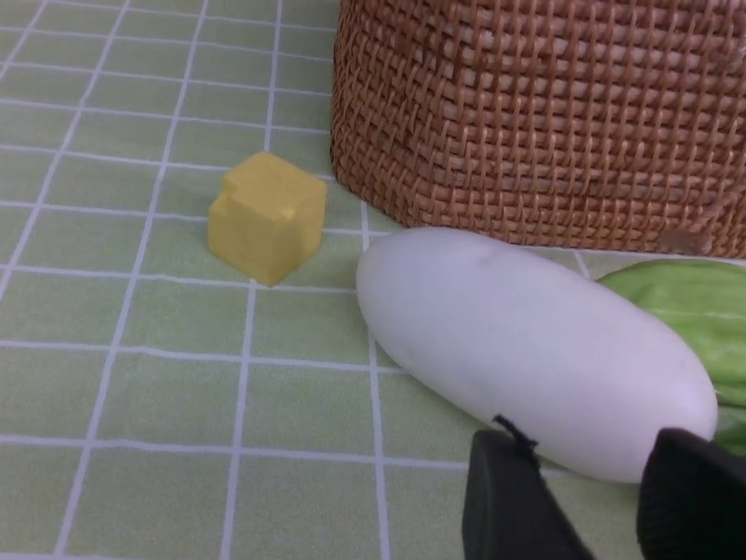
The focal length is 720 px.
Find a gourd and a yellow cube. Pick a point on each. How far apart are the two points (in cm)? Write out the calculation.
Gourd: pixel (723, 320), depth ~ 23.5 cm
Yellow cube: pixel (267, 218), depth ~ 26.6 cm
Gap in the image plane ~ 15.3 cm
Depth gap = 26.6 - 23.5 = 3.1 cm
Distance = sqrt(gap in the image plane**2 + depth gap**2) = sqrt(15.3**2 + 3.1**2) = 15.6 cm
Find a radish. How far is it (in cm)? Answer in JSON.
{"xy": [531, 353], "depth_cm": 21.1}
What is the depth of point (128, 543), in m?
0.210
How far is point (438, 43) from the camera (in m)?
0.261
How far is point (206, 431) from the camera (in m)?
0.238
